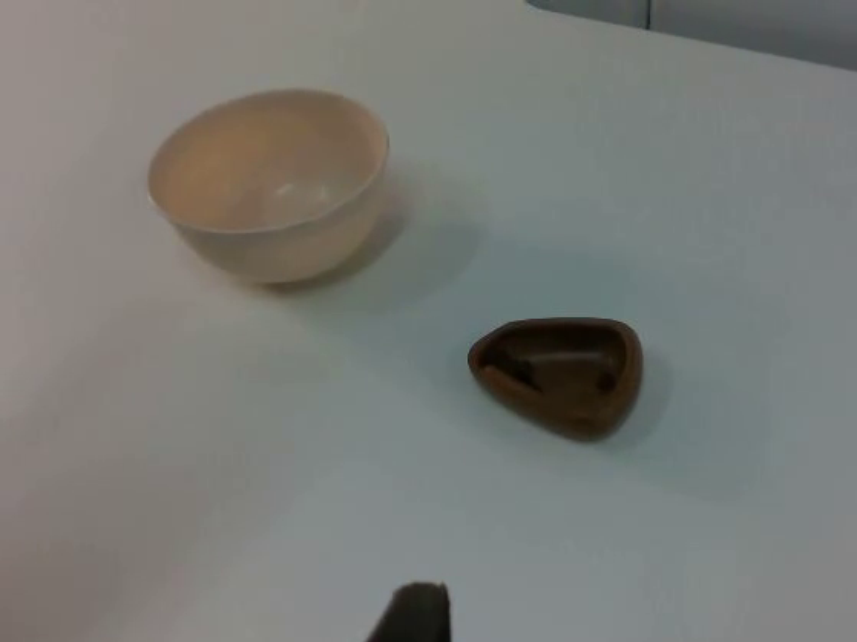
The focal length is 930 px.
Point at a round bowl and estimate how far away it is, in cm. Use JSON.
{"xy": [267, 183], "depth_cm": 63.0}
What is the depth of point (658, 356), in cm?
52.3
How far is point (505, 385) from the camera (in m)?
0.494
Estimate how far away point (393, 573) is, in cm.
44.4
